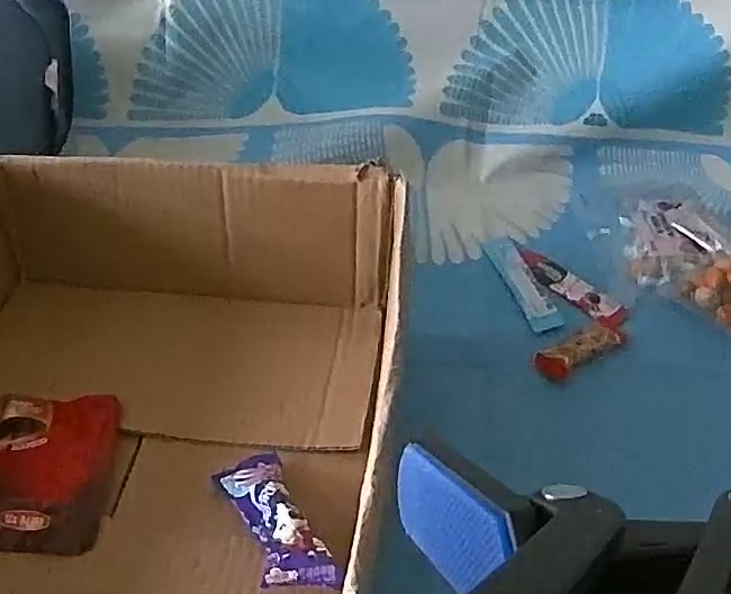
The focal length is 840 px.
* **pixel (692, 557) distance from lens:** 9 centimetres.
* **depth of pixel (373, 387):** 50 centimetres.
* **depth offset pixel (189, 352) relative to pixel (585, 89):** -19 centimetres.
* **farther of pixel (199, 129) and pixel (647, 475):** Pixel (199, 129).
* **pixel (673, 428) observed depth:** 51 centimetres.
